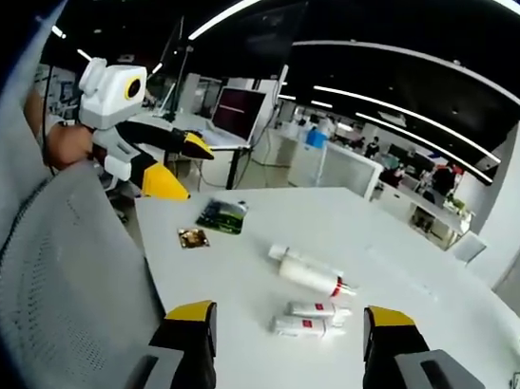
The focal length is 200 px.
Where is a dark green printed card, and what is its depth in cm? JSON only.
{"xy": [221, 215], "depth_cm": 52.0}
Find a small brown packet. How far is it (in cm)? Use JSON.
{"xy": [195, 237], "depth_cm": 41.2}
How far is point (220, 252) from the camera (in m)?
0.398
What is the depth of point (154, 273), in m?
0.287
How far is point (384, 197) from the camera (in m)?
2.213
